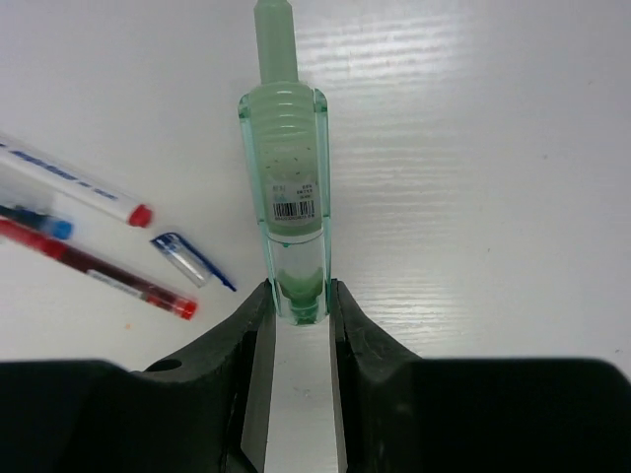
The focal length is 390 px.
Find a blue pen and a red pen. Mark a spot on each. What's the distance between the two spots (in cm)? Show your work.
Blue pen: at (184, 256), depth ≈ 21.0 cm
Red pen: at (139, 288), depth ≈ 21.2 cm
Difference in the image plane ≈ 3.1 cm
Depth difference = 21.2 − 21.0 = 0.2 cm
Straight-line distance = √(difference in the image plane² + depth difference²) = √(3.1² + 0.2²) = 3.1 cm
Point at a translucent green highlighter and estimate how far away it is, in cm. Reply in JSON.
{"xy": [283, 118], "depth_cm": 12.3}
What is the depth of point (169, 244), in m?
0.208
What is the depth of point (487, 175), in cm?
20.0
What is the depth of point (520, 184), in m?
0.201
